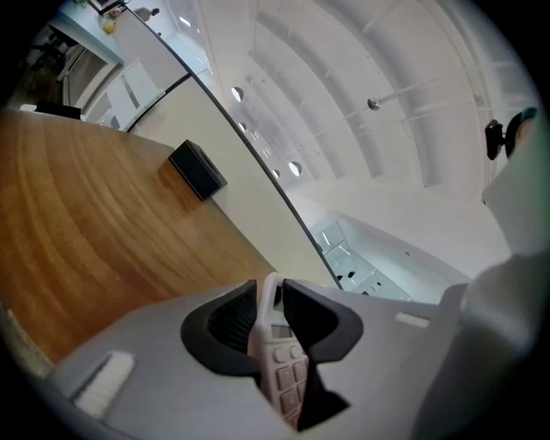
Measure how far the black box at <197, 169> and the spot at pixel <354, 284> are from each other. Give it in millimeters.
My estimate is 4836 millimeters.
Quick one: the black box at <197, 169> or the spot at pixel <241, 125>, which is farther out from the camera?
The spot at pixel <241, 125> is further away.
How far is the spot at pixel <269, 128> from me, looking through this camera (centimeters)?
Depth: 513 centimeters.
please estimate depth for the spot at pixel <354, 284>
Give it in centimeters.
353 centimeters or so.
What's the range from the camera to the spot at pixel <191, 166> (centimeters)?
It's 39 centimeters away.
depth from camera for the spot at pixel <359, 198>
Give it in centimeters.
About 316 centimeters from the camera.
